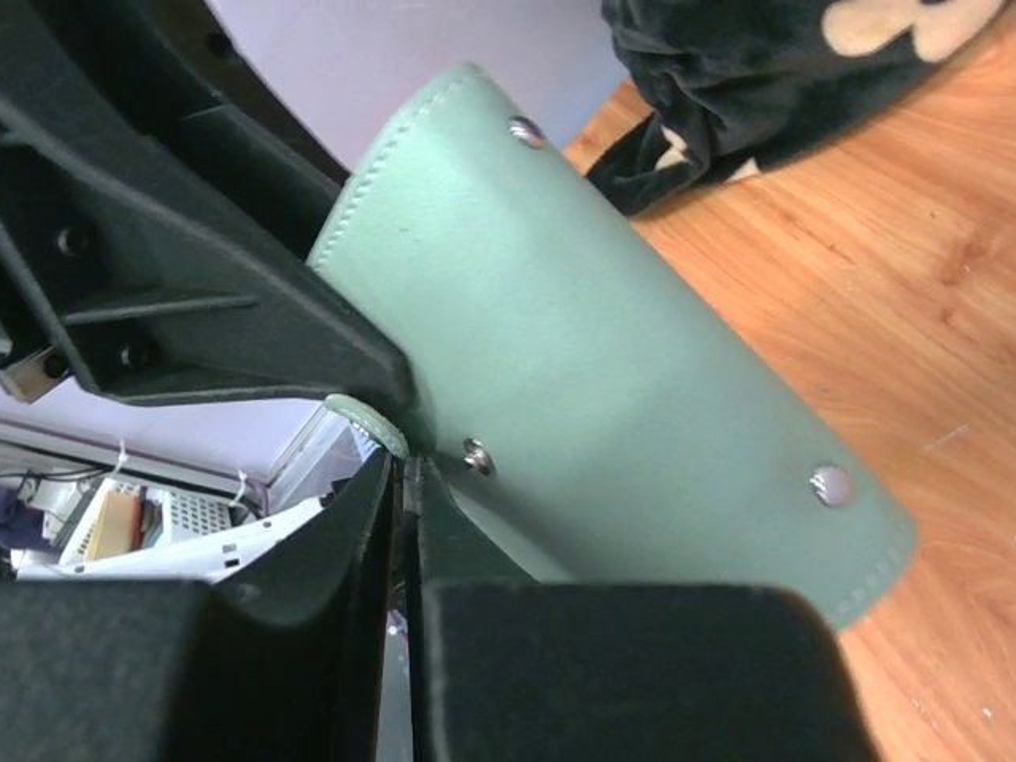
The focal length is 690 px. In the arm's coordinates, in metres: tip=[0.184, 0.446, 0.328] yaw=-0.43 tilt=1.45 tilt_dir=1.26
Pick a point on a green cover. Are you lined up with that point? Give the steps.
Green cover: pixel (621, 365)
Where the gripper would land if lowered straight down: (860, 640)
Gap right in the image: about 0.058 m, ignoring height (the point only appears left of the landing spot because of the viewpoint)
Gap up in the image: about -0.002 m
Image right, in the arm's axes = (cos(yaw), sin(yaw)) = (cos(-0.43), sin(-0.43)) = (0.909, -0.417)
Image up, in the arm's axes = (-sin(yaw), cos(yaw)) = (0.417, 0.909)
Move = gap right * image right + gap up * image up = 0.058 * (0.909, -0.417) + (-0.002) * (0.417, 0.909) = (0.052, -0.026) m
Target = tip + move = (0.184, 0.446) + (0.052, -0.026) = (0.236, 0.420) m
Length of the move = sqrt(0.052^2 + (-0.026)^2) = 0.058 m
Lined up (within 0.02 m)? 0.058 >= 0.02, so no
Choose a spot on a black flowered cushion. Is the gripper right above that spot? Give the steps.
Black flowered cushion: pixel (780, 64)
Where the gripper would land if lowered straight down: (860, 640)
Gap right in the image: about 0.071 m, ignoring height (the point only appears left of the landing spot because of the viewpoint)
Gap up in the image: about 0.293 m
Image right, in the arm's axes = (cos(yaw), sin(yaw)) = (cos(-0.43), sin(-0.43)) = (0.909, -0.417)
Image up, in the arm's axes = (-sin(yaw), cos(yaw)) = (0.417, 0.909)
Move = gap right * image right + gap up * image up = 0.071 * (0.909, -0.417) + 0.293 * (0.417, 0.909) = (0.187, 0.237) m
Target = tip + move = (0.184, 0.446) + (0.187, 0.237) = (0.371, 0.683) m
Length of the move = sqrt(0.187^2 + 0.237^2) = 0.302 m
Lined up (within 0.02 m)? 0.302 >= 0.02, so no
